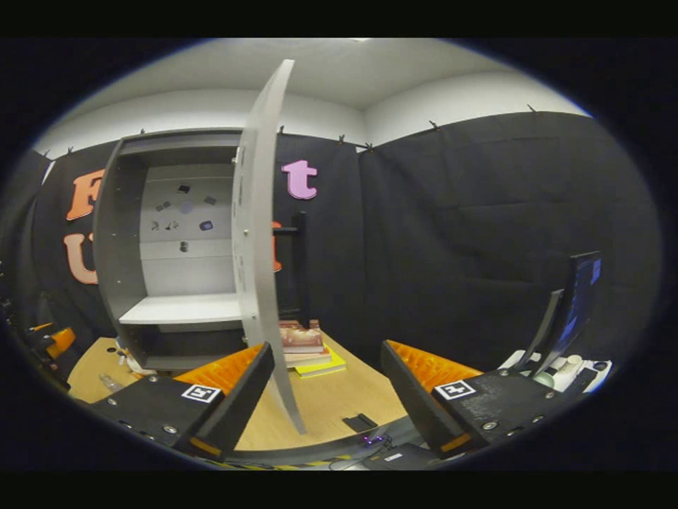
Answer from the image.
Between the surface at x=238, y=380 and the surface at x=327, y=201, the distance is 1158 mm.
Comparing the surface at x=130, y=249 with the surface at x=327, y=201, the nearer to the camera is the surface at x=130, y=249.
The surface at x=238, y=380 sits 86 mm from the camera.
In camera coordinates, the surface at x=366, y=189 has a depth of 1263 mm.
